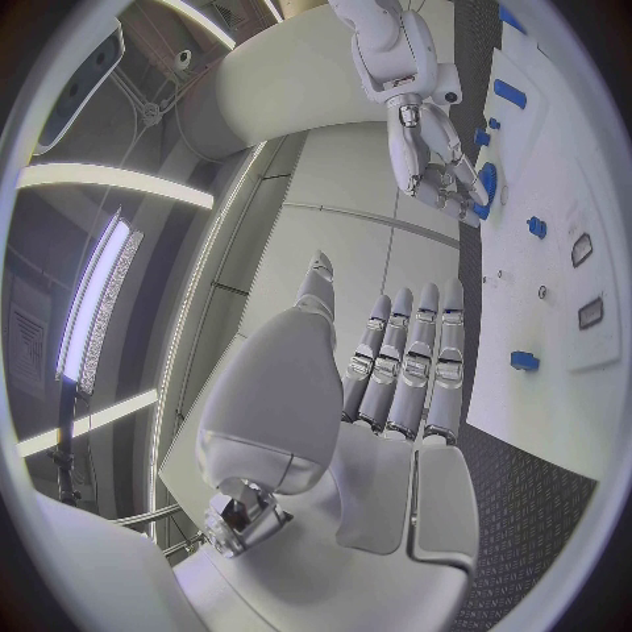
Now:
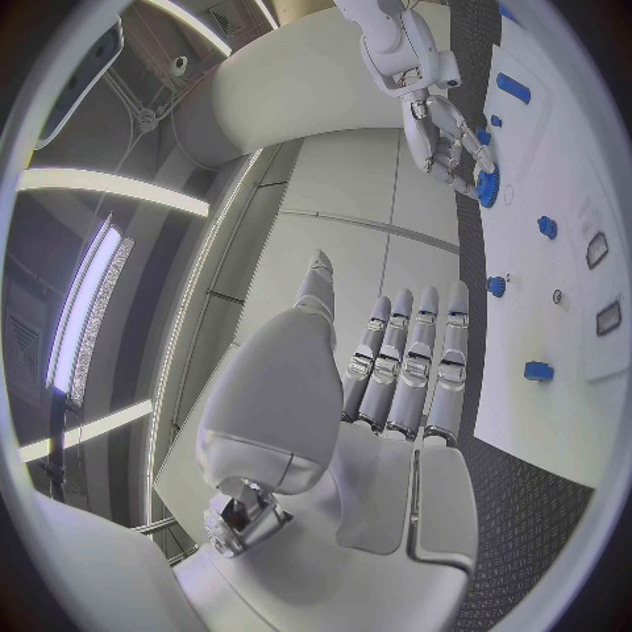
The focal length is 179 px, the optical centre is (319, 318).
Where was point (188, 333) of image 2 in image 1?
[193, 324]
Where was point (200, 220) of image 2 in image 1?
[205, 212]
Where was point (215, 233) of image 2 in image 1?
[219, 226]
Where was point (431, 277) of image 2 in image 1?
[432, 272]
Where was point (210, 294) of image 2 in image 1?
[214, 286]
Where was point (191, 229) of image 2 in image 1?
[196, 221]
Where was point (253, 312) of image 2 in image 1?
[257, 304]
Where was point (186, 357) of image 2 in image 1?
[190, 348]
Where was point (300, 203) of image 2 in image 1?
[304, 196]
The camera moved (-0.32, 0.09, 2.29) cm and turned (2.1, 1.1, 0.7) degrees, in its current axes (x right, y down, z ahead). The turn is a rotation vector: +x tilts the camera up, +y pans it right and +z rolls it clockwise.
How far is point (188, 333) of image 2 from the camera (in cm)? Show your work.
Match in image 1: (193, 324)
Lens distortion: too large to triangulate
Depth: about 176.2 cm
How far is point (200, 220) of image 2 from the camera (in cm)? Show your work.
Match in image 1: (205, 212)
Lens distortion: too large to triangulate
Depth: about 161.2 cm
